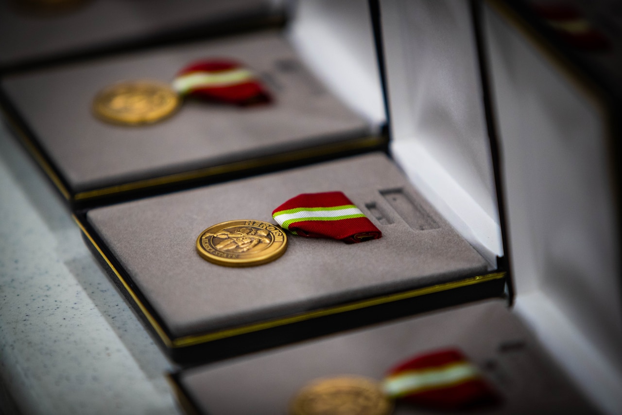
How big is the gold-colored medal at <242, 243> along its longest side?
34 millimetres.
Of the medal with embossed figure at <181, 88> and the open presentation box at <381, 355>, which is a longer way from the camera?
The medal with embossed figure.
